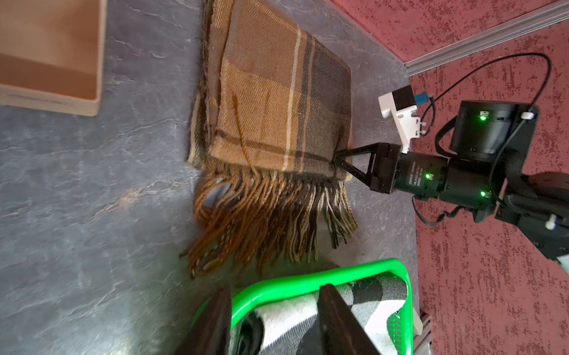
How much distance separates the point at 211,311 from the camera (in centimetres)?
7.8

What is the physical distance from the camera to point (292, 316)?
0.203 metres

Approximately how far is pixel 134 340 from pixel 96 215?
0.116 m

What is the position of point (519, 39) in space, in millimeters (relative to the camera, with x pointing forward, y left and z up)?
(572, -591, 327)

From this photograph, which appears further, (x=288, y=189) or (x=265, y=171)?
(x=288, y=189)

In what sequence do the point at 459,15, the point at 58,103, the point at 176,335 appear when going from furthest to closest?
the point at 459,15
the point at 176,335
the point at 58,103

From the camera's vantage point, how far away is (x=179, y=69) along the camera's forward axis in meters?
0.242

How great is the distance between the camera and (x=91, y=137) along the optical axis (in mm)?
190

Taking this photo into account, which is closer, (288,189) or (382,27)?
(288,189)

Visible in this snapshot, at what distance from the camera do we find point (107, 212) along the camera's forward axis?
0.644 ft

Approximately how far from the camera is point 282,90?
31.2 cm

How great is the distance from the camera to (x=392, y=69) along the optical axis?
625mm

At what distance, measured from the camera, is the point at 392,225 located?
58.0cm

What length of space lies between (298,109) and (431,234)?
24.85 inches

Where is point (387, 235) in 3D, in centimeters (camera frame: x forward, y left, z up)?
(56.0, -24.9, -13.1)

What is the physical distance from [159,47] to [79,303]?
0.779 ft

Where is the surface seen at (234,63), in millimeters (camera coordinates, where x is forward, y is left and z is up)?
(264, 61, 131)

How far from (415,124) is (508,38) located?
53.0 centimetres

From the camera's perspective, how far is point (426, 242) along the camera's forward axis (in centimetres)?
72.0

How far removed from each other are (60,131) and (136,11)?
13.4 centimetres

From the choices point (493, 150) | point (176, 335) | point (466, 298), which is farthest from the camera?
point (466, 298)

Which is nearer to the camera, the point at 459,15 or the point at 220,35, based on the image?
the point at 220,35

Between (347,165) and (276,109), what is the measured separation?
15.6cm
